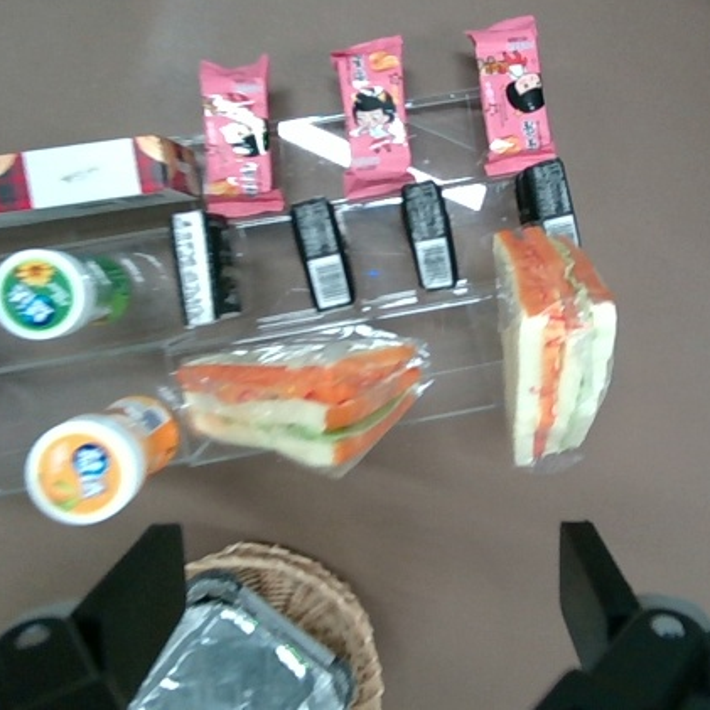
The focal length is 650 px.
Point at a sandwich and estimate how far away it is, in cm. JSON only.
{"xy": [550, 343], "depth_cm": 33.0}
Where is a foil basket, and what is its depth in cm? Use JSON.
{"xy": [252, 643], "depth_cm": 51.9}
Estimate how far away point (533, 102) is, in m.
0.505
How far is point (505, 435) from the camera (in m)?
0.583
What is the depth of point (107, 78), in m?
0.552
